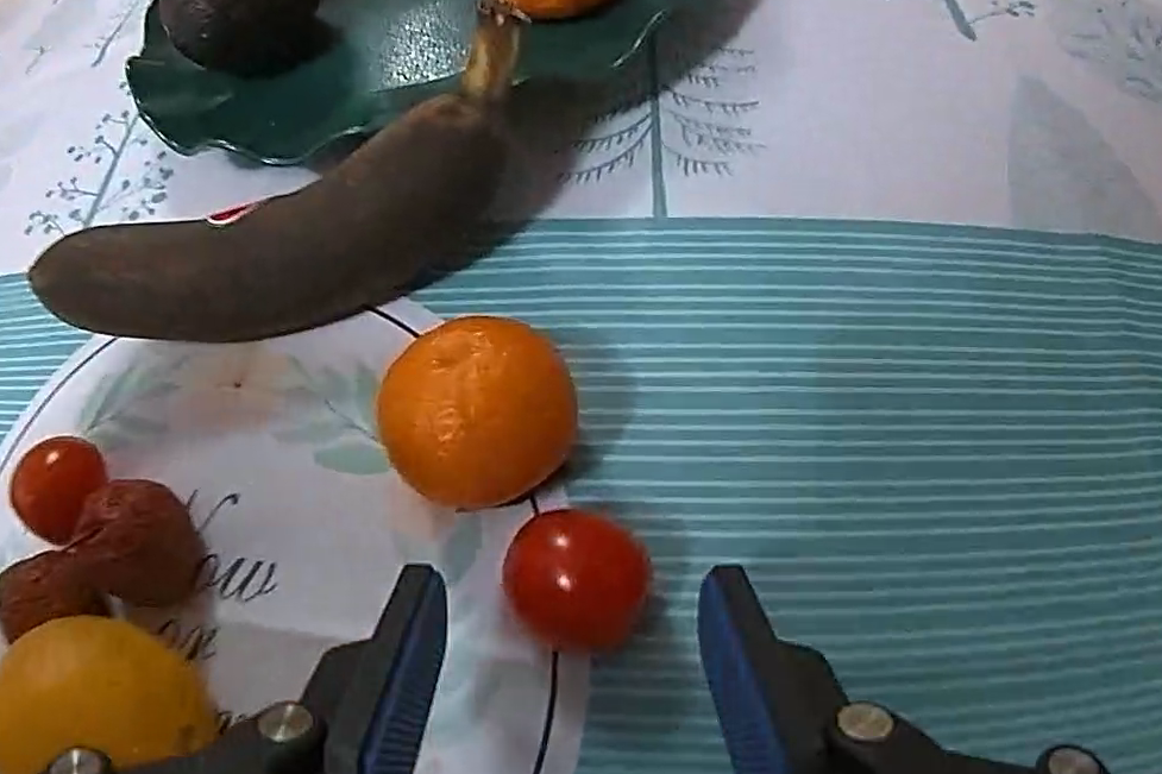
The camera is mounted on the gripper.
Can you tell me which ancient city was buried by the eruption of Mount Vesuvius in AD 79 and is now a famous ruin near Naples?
Pompeii

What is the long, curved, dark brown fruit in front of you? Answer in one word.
Banana

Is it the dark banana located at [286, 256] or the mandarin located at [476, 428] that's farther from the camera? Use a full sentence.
Of the dark banana located at [286, 256] and the mandarin located at [476, 428], the one sitting further away is the dark banana.

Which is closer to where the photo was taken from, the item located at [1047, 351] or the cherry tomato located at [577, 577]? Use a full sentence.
Between the cherry tomato located at [577, 577] and the item located at [1047, 351], the nearer to the camera turns out to be the cherry tomato.

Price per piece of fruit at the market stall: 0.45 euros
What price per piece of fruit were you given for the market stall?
0.45 euros

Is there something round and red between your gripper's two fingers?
Yes, there is.

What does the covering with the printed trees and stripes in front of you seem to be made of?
It seems to be made of fabric.

